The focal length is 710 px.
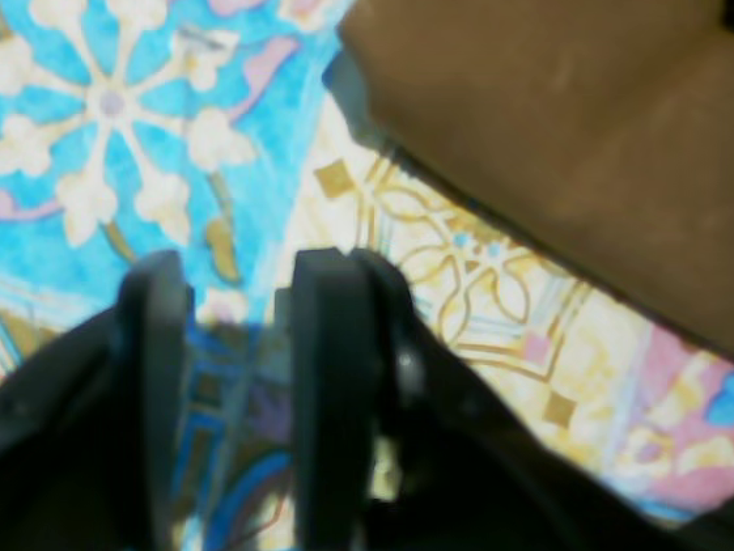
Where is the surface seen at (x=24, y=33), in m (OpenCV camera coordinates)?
(-0.073, -0.052, 0.148)

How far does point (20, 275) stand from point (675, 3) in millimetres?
151

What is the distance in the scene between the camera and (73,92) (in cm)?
15.1

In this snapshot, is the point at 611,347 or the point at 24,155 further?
the point at 611,347

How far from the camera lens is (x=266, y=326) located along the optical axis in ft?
0.534

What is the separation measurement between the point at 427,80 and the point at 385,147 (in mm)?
24

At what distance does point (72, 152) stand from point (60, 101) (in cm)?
1.1

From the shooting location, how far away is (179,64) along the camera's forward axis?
0.156 m

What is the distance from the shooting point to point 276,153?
163 mm

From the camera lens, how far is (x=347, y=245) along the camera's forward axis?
0.168 metres

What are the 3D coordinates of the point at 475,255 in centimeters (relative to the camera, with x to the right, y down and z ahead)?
(2.5, -0.4, 17.6)

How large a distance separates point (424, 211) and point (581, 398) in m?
0.062

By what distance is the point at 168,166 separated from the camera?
156mm

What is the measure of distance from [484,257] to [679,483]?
0.078 m

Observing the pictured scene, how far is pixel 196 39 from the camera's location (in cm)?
15.7

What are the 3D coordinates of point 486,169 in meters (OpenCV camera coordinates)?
(0.024, -0.022, 0.159)

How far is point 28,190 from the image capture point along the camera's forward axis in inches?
5.85

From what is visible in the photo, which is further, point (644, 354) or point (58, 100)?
point (644, 354)

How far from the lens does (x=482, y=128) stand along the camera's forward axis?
0.155 m

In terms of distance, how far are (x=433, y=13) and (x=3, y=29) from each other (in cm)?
9.0
